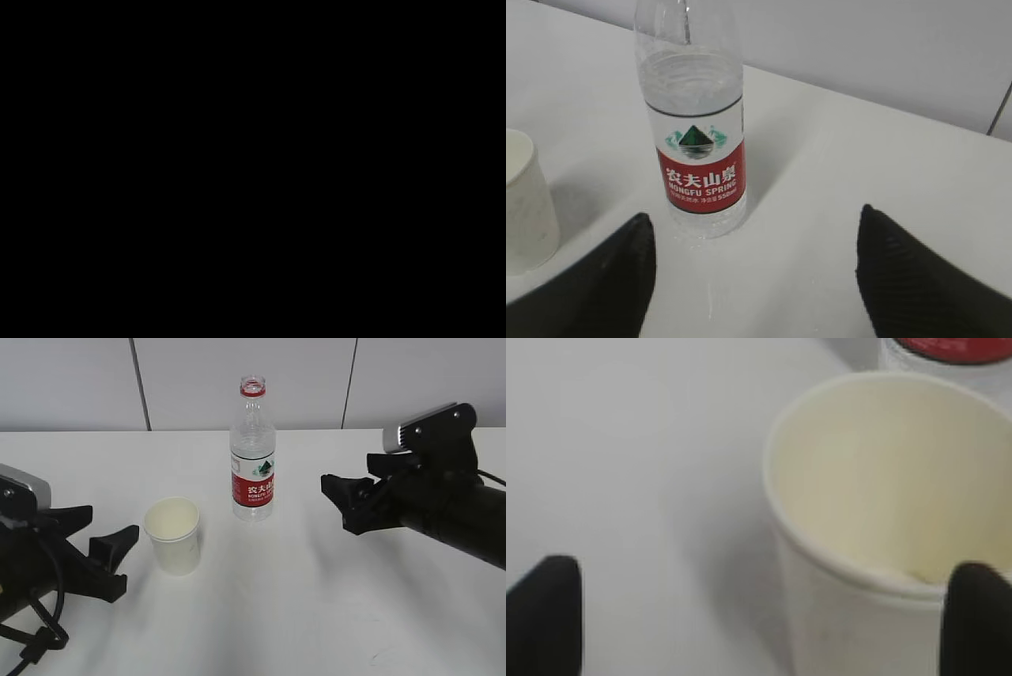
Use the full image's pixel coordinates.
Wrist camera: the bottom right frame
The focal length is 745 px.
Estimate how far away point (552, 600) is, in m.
0.102
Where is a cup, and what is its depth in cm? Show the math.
Pixel: (915, 513)
Edge pixels: (793, 673), (977, 392)
Apparent size = √((977 - 793)² + (673 - 392)²) = 336 px
Real size ≈ 9.8 cm
Distance from the camera = focal length × real size / apparent size = 745 × 9.8 / 336 = 21.7 cm
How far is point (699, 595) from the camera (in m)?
0.250
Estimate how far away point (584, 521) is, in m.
0.278
